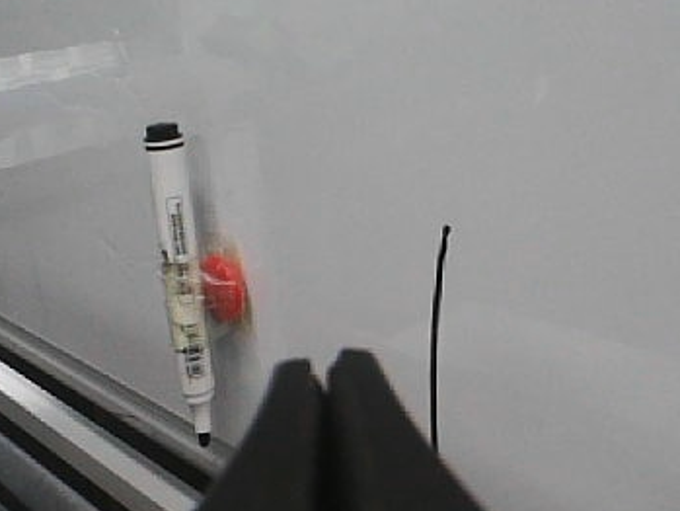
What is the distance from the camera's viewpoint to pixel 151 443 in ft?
1.666

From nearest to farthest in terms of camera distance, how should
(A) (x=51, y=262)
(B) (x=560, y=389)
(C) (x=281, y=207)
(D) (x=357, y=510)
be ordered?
1. (D) (x=357, y=510)
2. (B) (x=560, y=389)
3. (C) (x=281, y=207)
4. (A) (x=51, y=262)

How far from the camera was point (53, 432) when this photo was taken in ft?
1.933

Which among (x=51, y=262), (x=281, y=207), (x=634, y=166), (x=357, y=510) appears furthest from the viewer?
(x=51, y=262)

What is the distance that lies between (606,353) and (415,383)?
3.29 inches

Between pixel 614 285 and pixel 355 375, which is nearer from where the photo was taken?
pixel 355 375

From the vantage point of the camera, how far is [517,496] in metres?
0.320

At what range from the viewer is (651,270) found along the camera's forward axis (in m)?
0.253

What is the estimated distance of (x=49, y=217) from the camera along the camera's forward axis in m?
0.521

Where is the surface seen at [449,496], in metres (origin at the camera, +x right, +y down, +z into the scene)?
(0.009, 0.020, 0.084)

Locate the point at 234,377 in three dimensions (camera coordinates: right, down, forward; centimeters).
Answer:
(-4.7, 5.4, 43.3)

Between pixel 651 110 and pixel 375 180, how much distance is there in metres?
0.110

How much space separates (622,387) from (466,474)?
0.261 feet

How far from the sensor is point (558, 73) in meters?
0.252

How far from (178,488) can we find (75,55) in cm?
22.5

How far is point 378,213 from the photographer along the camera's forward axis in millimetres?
328

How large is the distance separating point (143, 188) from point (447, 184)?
18.8 cm

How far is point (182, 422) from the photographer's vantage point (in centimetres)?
46.8

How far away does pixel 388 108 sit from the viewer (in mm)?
306

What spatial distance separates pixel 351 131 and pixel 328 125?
0.012 meters

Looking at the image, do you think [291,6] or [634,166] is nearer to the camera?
[634,166]

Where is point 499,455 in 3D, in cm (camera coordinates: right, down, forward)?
(5.2, 6.5, 32.1)

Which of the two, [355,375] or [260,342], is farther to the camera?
[260,342]
